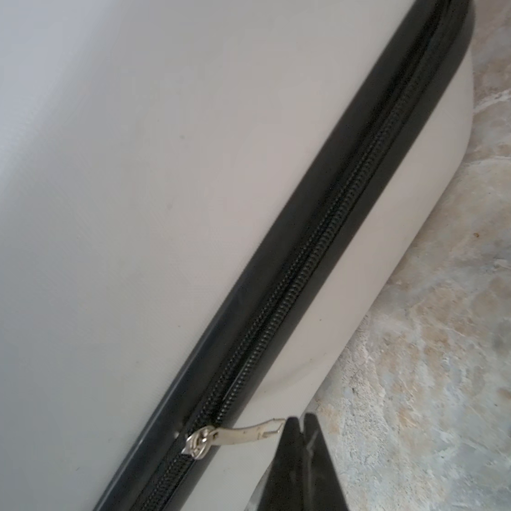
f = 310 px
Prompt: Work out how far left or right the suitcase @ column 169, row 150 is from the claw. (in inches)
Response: 1.1 in left to line up with the suitcase @ column 169, row 150.

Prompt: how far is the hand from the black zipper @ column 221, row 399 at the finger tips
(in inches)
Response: It measures 1.1 in.

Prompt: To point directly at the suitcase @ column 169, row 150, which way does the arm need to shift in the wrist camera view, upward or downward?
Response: Go up to aim at the suitcase @ column 169, row 150.

